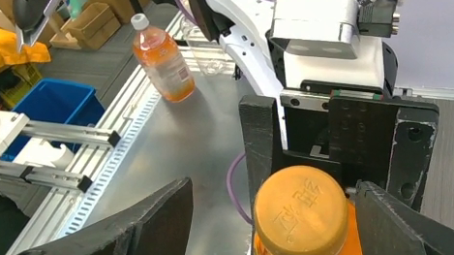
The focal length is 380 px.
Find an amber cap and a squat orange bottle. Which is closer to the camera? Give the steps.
Amber cap: pixel (300, 205), depth: about 15.2 cm
Squat orange bottle: pixel (156, 49), depth: about 76.0 cm
Depths: 15.2 < 76.0
Closer to the camera: amber cap
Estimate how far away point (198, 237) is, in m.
0.659
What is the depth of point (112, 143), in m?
0.820
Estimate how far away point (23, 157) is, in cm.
85.2
